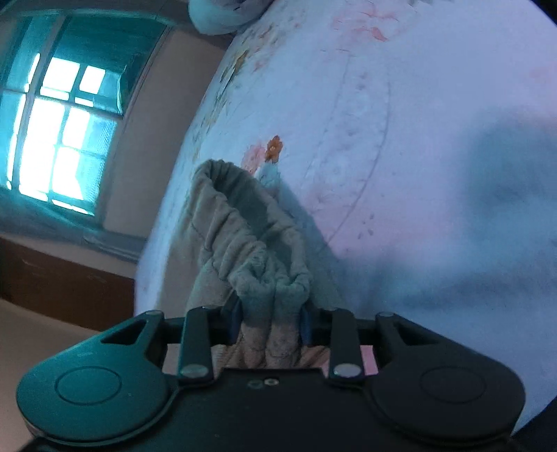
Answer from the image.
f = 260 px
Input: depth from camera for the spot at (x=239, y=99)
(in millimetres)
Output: The depth is 436 millimetres.
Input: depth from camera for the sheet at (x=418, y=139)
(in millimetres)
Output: The depth is 113 millimetres.
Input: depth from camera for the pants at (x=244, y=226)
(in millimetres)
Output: The depth is 156 millimetres.
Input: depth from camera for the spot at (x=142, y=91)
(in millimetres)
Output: The depth is 1356 millimetres.
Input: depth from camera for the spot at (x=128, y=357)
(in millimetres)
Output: The depth is 58 millimetres.
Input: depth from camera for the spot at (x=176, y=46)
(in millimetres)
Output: The depth is 1273 millimetres.
